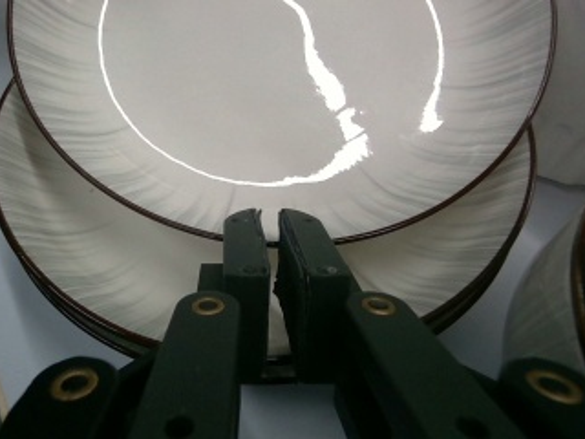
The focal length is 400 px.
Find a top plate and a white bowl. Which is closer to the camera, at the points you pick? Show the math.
Top plate: pixel (340, 110), depth ≈ 13.0 cm
White bowl: pixel (567, 308), depth ≈ 7.2 cm
Compare the depths: 7.2 < 13.0
Answer: white bowl
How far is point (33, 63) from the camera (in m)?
0.126
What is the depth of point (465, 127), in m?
0.119
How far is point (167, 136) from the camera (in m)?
0.125
